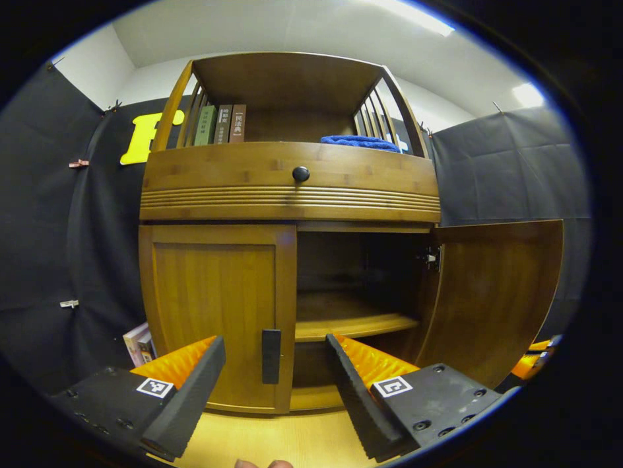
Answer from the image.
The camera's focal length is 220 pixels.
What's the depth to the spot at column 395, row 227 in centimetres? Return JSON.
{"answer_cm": 36.4}

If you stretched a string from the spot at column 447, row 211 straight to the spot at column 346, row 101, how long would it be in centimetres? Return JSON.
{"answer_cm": 85.3}

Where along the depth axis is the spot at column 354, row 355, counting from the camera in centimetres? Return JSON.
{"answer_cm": 10.9}

